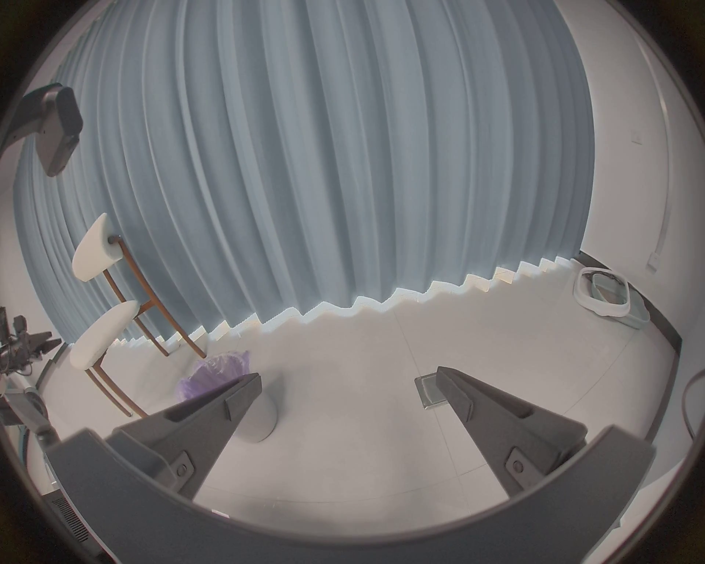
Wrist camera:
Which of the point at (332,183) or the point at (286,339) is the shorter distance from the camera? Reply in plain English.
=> Comparing the point at (332,183) and the point at (286,339), the smaller distance from the camera belongs to the point at (332,183).
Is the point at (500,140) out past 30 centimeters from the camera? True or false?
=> True
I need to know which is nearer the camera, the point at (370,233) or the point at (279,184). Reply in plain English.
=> Between the point at (370,233) and the point at (279,184), the one that comes first in depth is the point at (279,184).
